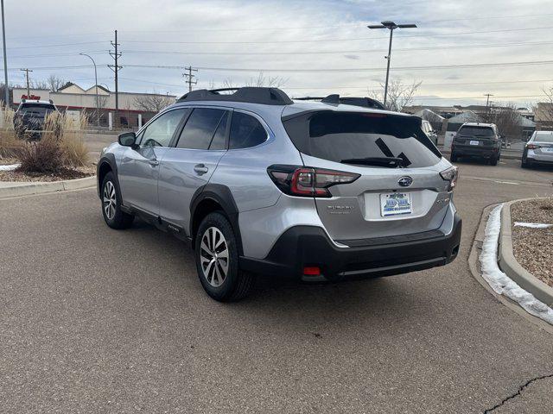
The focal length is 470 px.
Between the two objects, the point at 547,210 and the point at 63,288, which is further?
the point at 547,210

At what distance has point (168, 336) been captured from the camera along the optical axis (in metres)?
3.42

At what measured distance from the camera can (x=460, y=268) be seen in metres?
5.37

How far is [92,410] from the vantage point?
256cm

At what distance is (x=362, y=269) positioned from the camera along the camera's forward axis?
343 centimetres

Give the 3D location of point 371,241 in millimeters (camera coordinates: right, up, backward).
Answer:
(695, -255, -3443)

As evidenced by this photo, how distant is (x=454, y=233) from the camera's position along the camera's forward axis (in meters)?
3.95

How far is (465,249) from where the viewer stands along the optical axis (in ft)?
20.3

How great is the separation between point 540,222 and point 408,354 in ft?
16.2

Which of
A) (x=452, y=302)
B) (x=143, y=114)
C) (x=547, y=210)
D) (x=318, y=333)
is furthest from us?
(x=143, y=114)

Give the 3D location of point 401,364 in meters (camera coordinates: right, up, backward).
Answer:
(0.85, -1.07, -3.20)

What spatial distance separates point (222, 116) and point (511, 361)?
3.04m

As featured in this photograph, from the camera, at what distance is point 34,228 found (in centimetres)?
620

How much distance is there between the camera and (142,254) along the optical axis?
532cm

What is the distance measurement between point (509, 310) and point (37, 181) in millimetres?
8574

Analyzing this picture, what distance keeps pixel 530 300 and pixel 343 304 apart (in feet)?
5.66

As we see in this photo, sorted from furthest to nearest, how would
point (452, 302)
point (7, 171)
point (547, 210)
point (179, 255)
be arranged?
point (7, 171) > point (547, 210) > point (179, 255) > point (452, 302)

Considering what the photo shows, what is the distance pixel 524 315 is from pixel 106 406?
11.3 feet

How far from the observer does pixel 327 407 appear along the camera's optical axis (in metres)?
2.68

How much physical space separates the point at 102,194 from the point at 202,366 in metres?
4.20

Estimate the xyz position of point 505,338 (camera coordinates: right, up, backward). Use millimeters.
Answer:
(1778, -1021, -3664)

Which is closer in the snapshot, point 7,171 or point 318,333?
point 318,333
